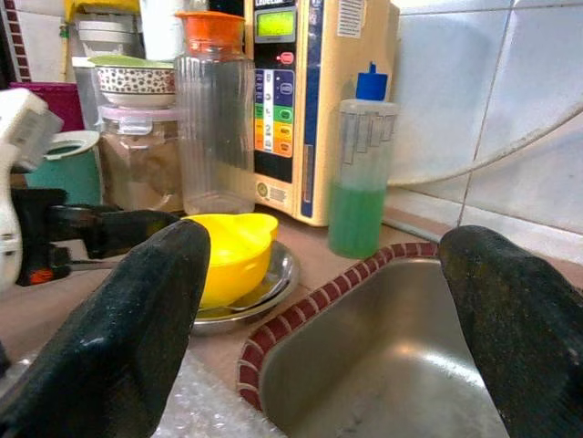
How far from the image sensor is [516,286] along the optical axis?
0.07m

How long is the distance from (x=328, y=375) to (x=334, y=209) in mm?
177

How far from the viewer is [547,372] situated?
2.39 inches

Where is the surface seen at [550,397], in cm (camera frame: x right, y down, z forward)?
(4.3, 3.0, 6.1)

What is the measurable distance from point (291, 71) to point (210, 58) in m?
0.09

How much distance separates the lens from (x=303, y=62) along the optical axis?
0.39m

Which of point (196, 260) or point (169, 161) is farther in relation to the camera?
point (169, 161)

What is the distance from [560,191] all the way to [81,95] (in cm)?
63.9

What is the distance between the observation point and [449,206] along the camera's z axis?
50.6 centimetres

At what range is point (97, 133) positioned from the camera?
47.1cm

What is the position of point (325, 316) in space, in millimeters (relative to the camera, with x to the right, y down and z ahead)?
(34, 97, 350)

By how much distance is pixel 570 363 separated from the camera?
0.184 ft

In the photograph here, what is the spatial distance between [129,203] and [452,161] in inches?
16.89

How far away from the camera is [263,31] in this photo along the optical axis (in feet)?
1.39

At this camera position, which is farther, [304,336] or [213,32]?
[213,32]

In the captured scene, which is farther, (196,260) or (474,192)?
(474,192)

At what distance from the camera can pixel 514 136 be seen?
0.44 m

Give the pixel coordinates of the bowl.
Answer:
[227,256]
